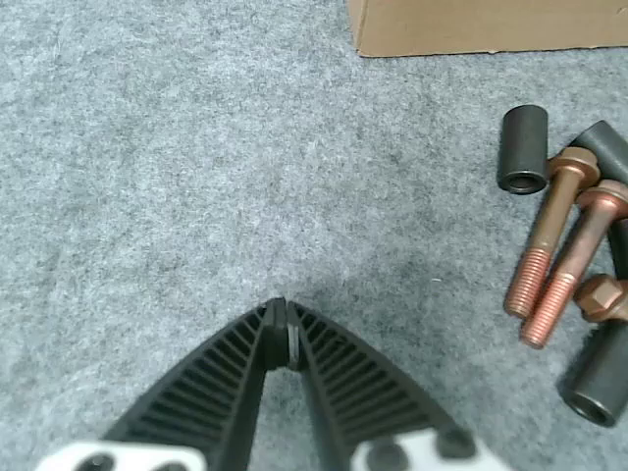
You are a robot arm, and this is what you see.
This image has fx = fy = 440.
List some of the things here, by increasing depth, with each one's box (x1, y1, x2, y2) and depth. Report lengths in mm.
black metal sleeve: [561, 220, 628, 427]; 149 mm
copper bolt: [575, 275, 628, 323]; 160 mm
copper bolt: [521, 180, 628, 348]; 175 mm
copper bolt: [504, 147, 600, 319]; 180 mm
black metal sleeve: [497, 105, 548, 194]; 180 mm
black metal sleeve: [571, 121, 628, 184]; 183 mm
brown cardboard box: [347, 0, 628, 57]; 186 mm

